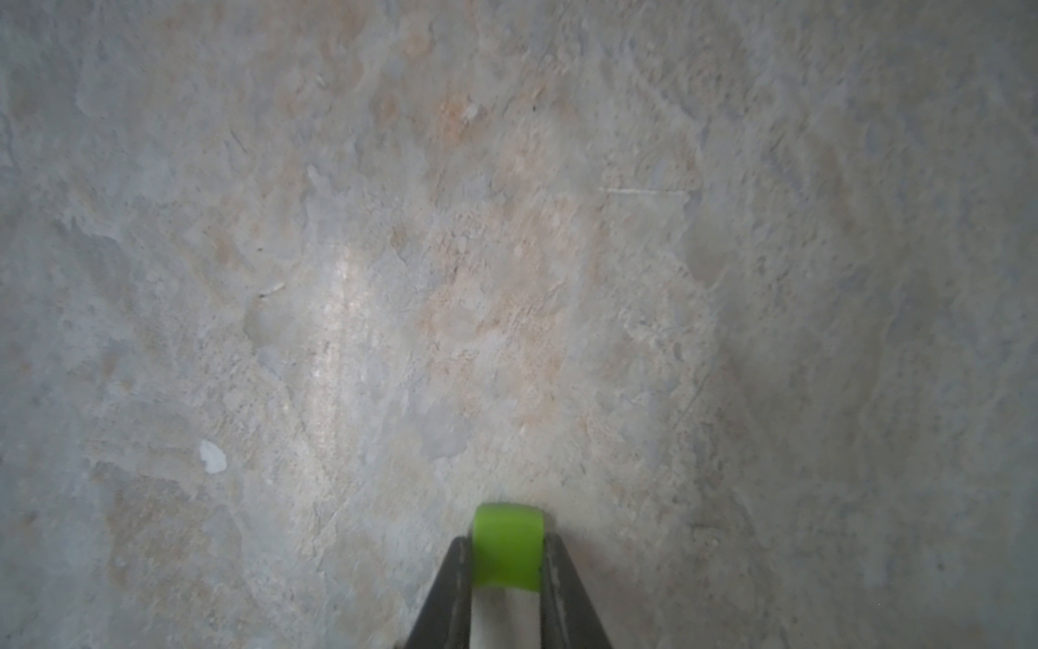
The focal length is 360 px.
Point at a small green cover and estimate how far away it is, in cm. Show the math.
Position in the image: (506, 525)
Edge pixels: (472, 544), (542, 549)
Size in the image = sqrt((542 - 472)^2 + (549 - 544)^2) = 70 px
Physical size: about 1.7 cm
Distance from the camera = focal length * physical size / size in the image = 360 * 1.7 / 70 = 8.7 cm
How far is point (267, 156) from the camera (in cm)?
10.4
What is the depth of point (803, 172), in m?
0.097
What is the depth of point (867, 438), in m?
0.095
